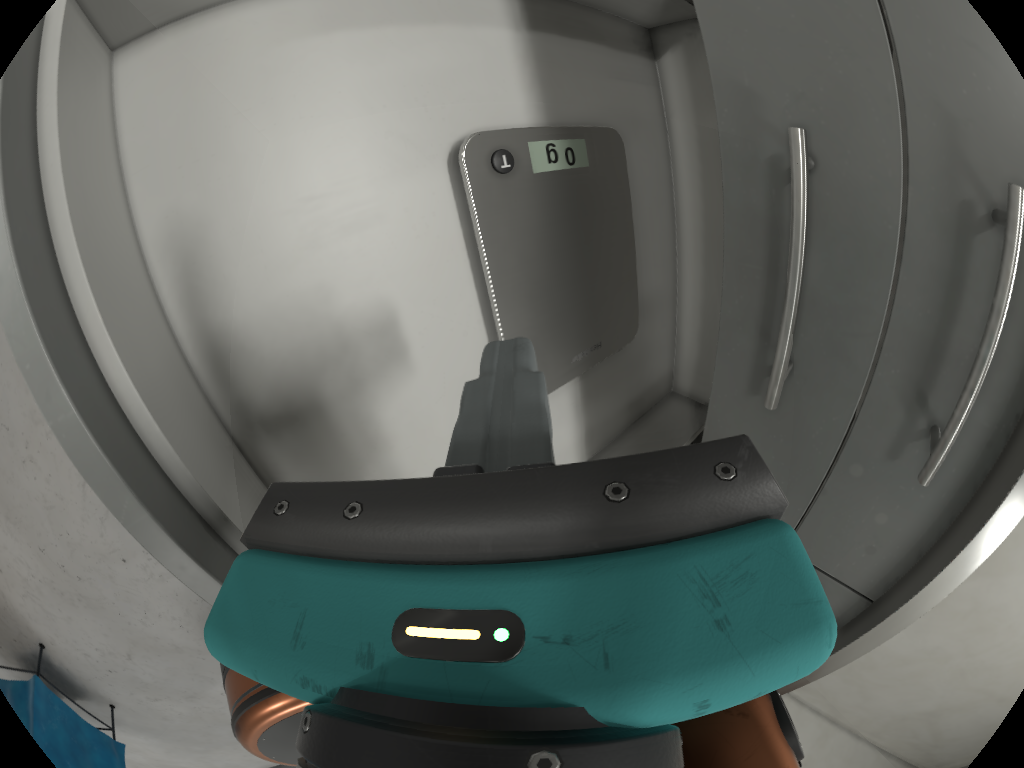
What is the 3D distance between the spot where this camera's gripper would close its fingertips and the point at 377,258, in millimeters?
121

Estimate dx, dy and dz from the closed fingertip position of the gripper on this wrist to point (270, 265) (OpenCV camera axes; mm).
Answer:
(-139, -58, 15)

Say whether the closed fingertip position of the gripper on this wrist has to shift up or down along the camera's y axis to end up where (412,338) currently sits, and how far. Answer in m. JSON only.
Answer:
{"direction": "up", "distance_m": 0.021}

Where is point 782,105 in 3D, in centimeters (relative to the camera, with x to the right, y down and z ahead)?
(18.3, -18.9, 14.0)

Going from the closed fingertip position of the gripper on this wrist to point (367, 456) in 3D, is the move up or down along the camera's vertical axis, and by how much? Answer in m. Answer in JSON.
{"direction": "down", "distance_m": 0.065}

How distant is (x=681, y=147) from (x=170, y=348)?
1.601 ft

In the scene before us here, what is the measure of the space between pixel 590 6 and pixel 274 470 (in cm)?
48.3

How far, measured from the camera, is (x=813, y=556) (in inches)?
10.24

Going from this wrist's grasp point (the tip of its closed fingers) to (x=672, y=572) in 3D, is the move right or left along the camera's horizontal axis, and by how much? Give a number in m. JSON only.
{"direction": "right", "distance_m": 0.023}

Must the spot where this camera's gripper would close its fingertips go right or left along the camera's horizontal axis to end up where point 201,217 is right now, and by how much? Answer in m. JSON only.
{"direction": "left", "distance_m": 0.171}

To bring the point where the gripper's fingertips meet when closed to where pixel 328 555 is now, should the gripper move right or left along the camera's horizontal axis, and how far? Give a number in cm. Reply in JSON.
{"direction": "left", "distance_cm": 3.4}

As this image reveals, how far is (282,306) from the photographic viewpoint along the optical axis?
0.591ft

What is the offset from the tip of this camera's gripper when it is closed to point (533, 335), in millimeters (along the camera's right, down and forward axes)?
(17, -28, 129)

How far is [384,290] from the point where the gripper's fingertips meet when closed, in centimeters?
11.5

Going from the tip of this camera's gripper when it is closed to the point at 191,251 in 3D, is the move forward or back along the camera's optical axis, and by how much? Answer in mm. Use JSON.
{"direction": "back", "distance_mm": 19}

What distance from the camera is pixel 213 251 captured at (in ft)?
0.467

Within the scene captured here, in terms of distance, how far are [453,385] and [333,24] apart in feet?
0.911

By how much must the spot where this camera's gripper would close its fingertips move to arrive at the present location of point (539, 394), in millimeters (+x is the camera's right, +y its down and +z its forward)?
(9, 14, -44)

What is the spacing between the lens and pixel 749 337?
0.848 ft

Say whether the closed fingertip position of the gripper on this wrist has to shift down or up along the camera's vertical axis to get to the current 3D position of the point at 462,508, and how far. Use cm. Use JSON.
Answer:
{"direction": "down", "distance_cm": 3.3}
